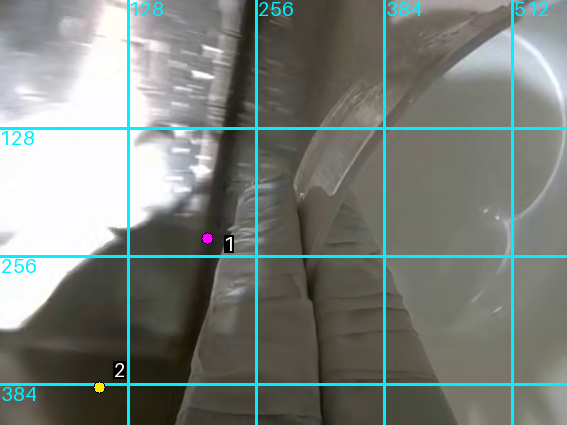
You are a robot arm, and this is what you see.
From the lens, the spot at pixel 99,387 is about 39.8 centimeters away.
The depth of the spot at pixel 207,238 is 44.5 centimeters.
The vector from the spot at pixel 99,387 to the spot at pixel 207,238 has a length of 14.0 centimeters.
